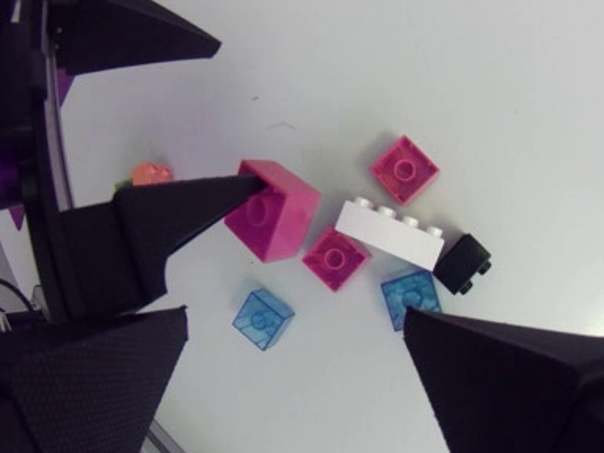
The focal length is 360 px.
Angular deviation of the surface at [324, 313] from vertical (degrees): 90
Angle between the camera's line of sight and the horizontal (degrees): 67
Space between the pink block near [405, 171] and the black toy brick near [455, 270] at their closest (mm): 37
